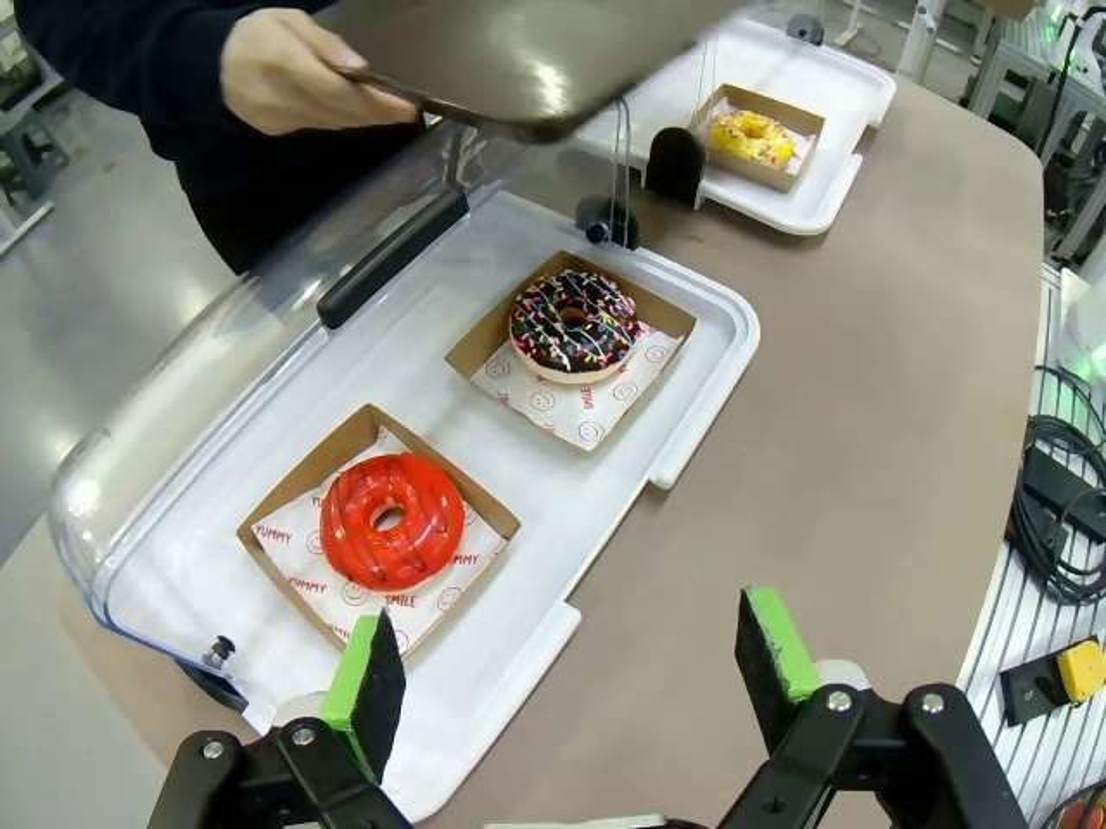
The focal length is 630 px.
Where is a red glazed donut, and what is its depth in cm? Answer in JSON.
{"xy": [389, 560], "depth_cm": 35.8}
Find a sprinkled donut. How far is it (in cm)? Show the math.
Pixel: (574, 323)
Opposite edges: (532, 285), (616, 369)
Size in the image = √((616 − 532)² + (369 − 285)²) = 119 px
Real size ≈ 9.1 cm
Depth = focal length × real size ÷ size in the image = 630 × 9.1 ÷ 119 = 48.2 cm
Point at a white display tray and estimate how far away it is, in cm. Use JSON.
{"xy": [819, 78], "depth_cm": 70.9}
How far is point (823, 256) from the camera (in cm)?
54.0
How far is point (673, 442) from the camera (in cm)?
41.2
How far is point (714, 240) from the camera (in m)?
0.548
